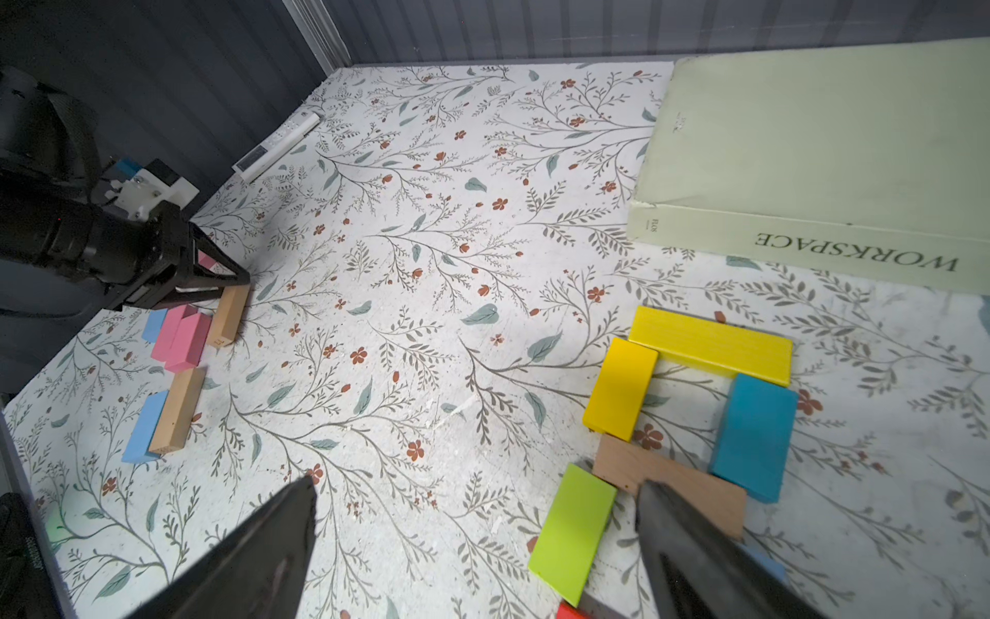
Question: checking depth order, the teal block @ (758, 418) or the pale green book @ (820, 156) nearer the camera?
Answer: the teal block

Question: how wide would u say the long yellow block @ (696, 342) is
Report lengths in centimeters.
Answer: 3.1 centimeters

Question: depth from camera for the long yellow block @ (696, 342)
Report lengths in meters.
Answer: 0.228 meters

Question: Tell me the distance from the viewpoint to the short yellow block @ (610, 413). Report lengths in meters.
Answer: 0.222 meters

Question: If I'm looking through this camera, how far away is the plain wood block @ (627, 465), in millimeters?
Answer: 205 millimeters

